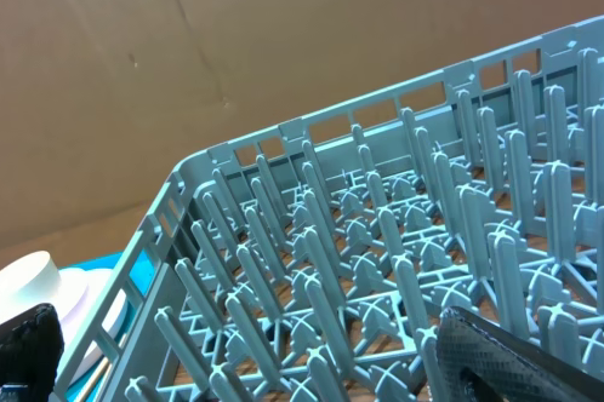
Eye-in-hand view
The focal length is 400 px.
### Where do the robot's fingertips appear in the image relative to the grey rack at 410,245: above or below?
below

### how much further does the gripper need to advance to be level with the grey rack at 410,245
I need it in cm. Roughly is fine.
21

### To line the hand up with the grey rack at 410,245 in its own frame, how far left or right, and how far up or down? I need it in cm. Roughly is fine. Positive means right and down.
[14, 11]

